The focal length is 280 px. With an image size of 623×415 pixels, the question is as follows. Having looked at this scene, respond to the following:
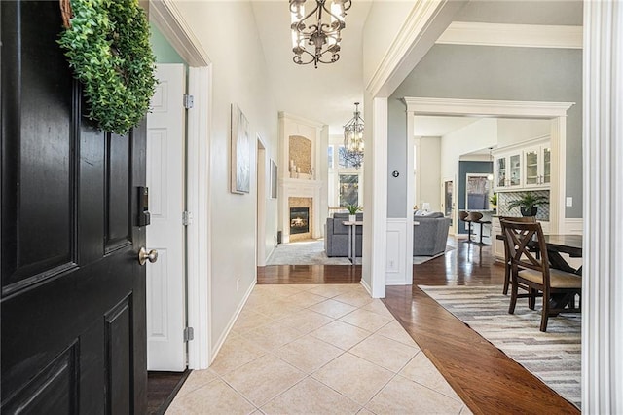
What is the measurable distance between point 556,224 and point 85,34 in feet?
17.8

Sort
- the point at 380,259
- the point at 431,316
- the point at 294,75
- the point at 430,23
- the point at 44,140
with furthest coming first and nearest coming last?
the point at 294,75
the point at 380,259
the point at 431,316
the point at 430,23
the point at 44,140

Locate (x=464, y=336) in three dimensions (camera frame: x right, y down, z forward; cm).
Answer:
(129, 109, 240)

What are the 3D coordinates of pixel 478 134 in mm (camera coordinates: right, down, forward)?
(4729, -2054, 8047)

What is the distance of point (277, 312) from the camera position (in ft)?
9.49

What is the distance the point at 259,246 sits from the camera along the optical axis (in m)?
4.89

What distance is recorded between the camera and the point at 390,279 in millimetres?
3883

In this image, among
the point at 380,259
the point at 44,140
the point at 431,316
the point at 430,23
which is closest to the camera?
the point at 44,140

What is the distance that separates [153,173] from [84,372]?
1.31m

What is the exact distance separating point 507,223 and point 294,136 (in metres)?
6.16

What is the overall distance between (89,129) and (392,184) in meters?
3.53

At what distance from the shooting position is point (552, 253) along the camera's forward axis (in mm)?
2996

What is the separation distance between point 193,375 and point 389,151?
3309 mm

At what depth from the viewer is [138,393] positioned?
1124mm

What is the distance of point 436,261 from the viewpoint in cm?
544

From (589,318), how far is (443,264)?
15.7 feet

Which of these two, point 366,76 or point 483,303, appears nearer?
point 483,303

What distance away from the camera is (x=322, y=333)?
95.7 inches

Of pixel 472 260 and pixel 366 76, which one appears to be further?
pixel 472 260

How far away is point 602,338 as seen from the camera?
73cm

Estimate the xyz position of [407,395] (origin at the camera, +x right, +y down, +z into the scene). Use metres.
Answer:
(0.56, 1.10, 1.67)

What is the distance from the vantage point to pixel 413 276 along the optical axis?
4379 mm

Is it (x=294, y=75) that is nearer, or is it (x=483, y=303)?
(x=483, y=303)
